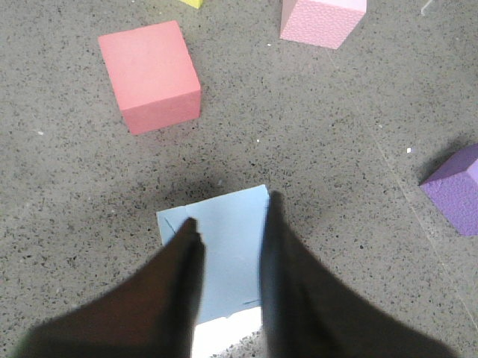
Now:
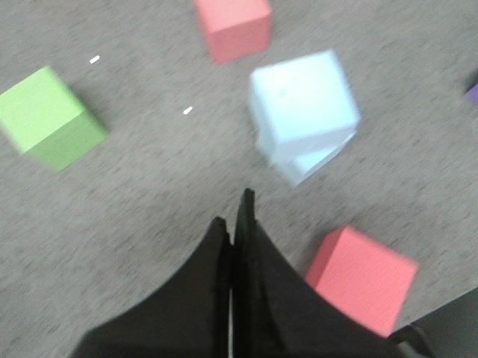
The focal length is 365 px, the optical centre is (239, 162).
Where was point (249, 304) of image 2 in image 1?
on the gripper
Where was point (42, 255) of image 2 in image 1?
out of view
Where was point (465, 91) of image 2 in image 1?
[418, 183]
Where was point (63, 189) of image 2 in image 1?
out of view
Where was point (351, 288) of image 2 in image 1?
out of view
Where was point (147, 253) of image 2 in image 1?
out of view
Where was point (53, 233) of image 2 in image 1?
out of view
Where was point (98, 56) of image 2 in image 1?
out of view
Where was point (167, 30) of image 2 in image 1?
[72, 83]
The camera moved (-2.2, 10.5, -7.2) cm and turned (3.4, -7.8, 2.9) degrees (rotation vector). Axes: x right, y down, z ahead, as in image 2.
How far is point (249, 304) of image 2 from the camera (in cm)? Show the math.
Same point in image 1: it moves with the camera, so can't triangulate
Depth ≈ 8.2 cm
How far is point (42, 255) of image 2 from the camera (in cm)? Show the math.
Same point in image 1: out of view, so can't triangulate
Depth ≈ 34.2 cm
